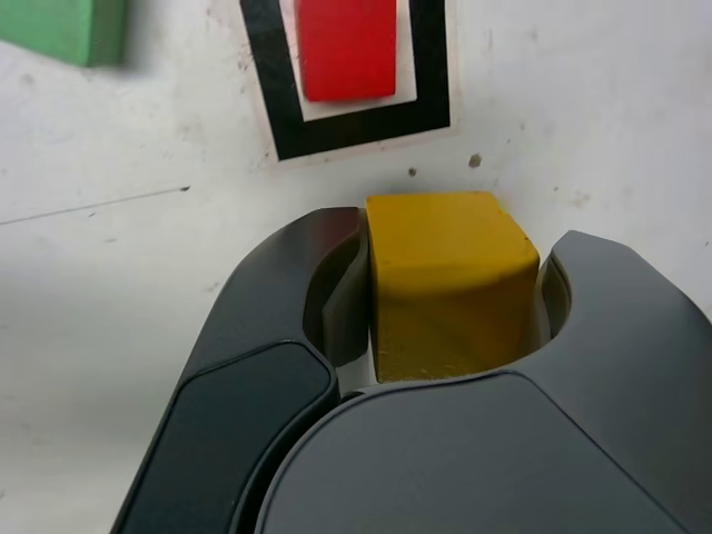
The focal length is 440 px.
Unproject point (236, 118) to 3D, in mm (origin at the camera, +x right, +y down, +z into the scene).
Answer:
(-60, -77, 225)

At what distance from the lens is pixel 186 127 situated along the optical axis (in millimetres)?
223

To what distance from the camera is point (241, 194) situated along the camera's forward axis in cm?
24.5

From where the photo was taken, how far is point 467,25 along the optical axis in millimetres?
222

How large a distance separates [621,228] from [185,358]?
311mm

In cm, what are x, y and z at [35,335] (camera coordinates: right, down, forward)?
(-19.5, 4.2, 26.4)

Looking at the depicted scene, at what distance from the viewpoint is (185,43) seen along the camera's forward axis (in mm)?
205

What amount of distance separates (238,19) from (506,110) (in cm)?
15.1

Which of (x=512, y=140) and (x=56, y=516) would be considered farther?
(x=56, y=516)

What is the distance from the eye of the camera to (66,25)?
16.2 cm

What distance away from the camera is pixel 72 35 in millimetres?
164

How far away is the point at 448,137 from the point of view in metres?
0.249

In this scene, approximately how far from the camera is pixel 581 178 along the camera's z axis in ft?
0.902

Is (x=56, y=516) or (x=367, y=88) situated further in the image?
(x=56, y=516)

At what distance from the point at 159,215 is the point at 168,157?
0.034m

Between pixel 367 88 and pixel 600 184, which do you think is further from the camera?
pixel 600 184

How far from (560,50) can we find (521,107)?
0.034 meters

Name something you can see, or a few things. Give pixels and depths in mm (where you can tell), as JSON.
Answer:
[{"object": "green cube", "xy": [66, 27], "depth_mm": 163}, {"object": "red cube", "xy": [346, 47]}, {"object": "yellow cube", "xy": [447, 284]}]
